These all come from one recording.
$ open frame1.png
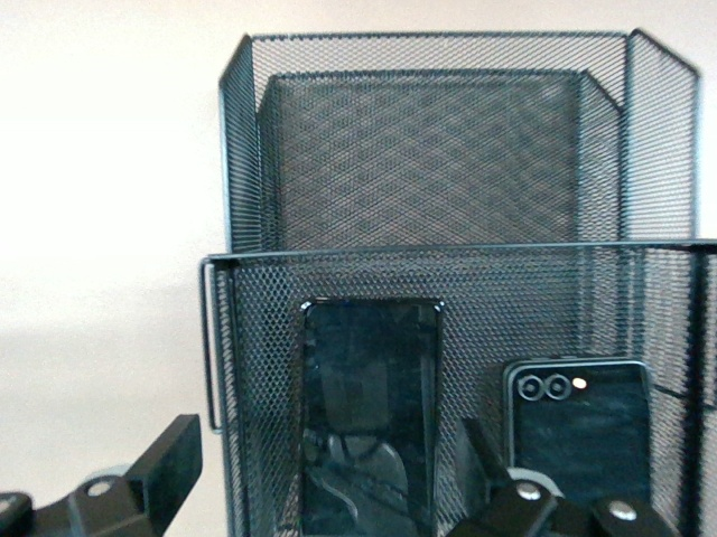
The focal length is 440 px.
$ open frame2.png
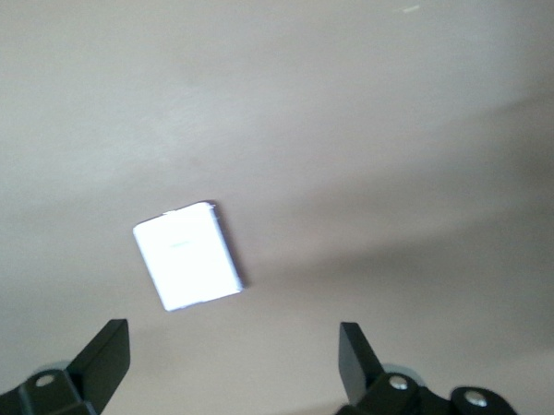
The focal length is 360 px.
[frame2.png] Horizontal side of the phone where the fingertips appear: right
